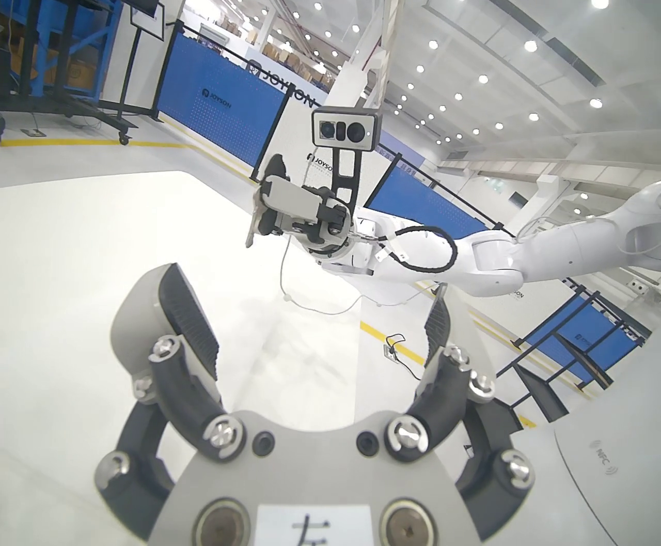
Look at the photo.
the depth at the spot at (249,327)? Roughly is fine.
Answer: The depth is 38 cm.
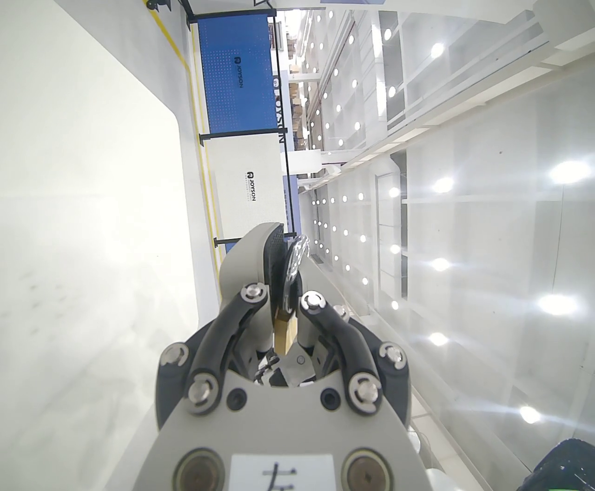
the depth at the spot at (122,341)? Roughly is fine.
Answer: The depth is 33 cm.
